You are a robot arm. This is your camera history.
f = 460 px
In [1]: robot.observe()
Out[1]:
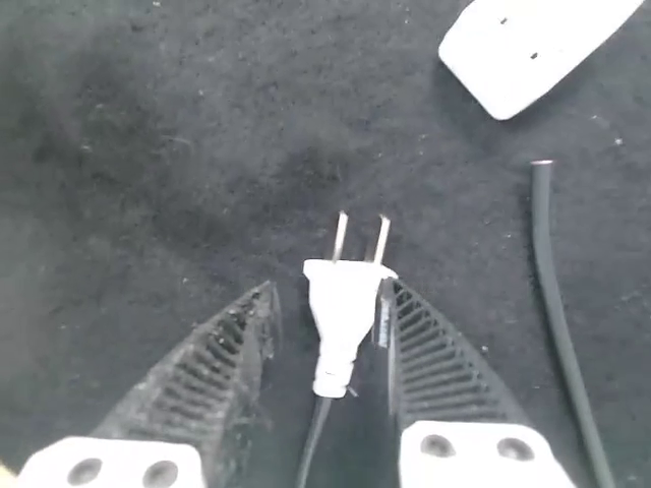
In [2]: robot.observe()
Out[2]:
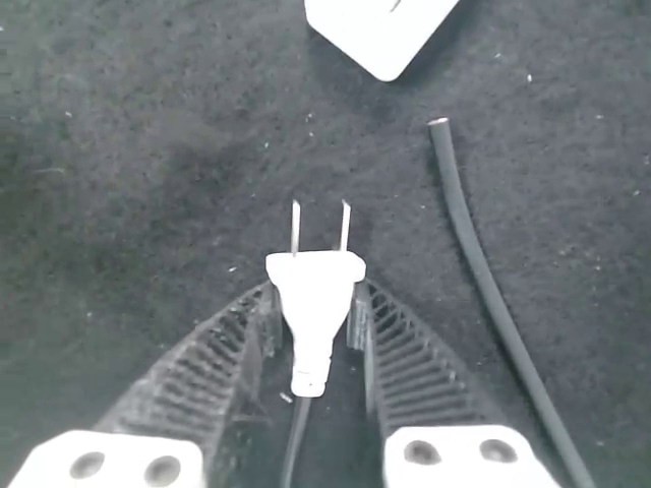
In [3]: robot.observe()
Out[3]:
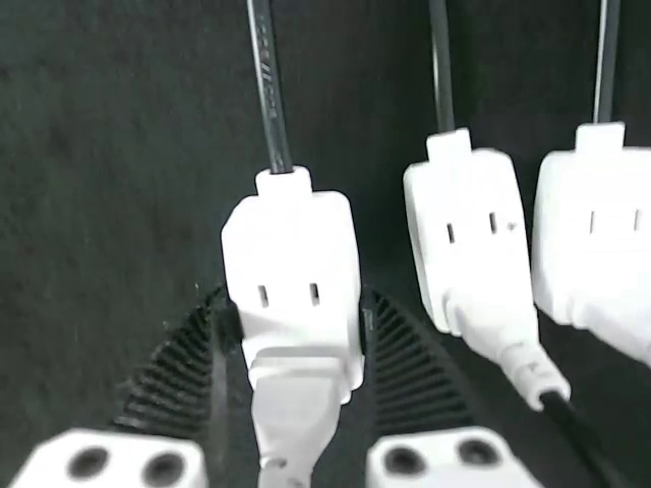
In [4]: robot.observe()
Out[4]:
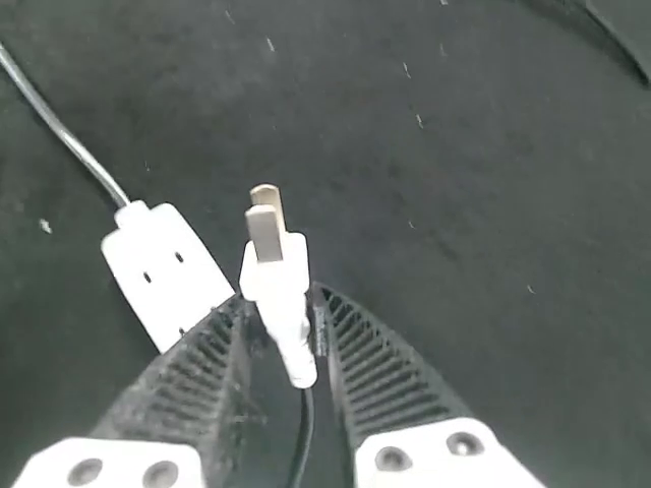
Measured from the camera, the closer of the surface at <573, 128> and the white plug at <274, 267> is the white plug at <274, 267>.
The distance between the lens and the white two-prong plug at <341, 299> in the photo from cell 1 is 129 millimeters.
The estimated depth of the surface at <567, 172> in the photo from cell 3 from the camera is 127 millimeters.
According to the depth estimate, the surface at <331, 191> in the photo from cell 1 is 139 millimeters from the camera.
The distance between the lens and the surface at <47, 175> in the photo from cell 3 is 151 millimeters.
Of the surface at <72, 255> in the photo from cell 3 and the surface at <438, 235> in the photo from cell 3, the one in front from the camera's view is the surface at <438, 235> in the photo from cell 3.
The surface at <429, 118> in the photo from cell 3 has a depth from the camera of 142 millimeters.
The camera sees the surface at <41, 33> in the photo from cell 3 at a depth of 139 millimeters.
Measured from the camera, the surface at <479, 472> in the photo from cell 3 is 71 millimeters away.
